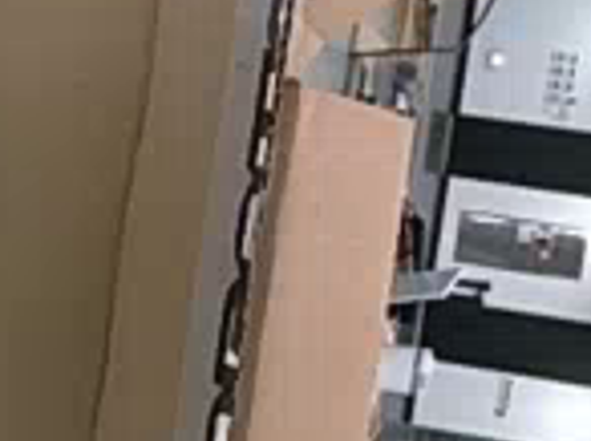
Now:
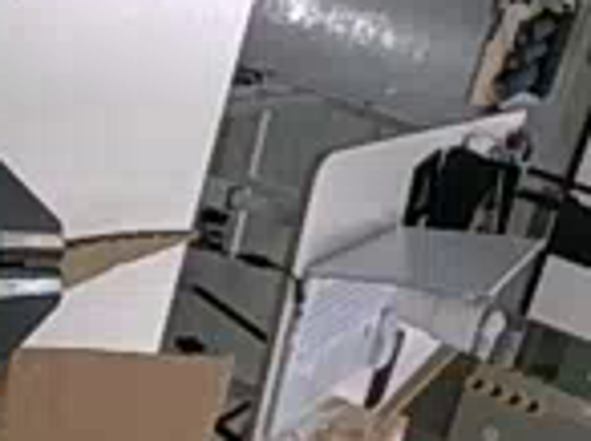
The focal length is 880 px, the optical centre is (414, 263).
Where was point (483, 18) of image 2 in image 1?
hidden
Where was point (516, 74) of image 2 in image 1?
hidden
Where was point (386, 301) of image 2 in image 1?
hidden
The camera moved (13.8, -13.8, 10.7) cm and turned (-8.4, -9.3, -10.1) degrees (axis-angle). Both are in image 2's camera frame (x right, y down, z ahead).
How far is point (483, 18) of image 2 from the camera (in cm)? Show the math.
Same point in image 1: hidden, so can't triangulate
Depth by eye ≈ 430.5 cm
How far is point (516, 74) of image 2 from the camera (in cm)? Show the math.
Same point in image 1: hidden, so can't triangulate
Depth by eye ≈ 507.9 cm
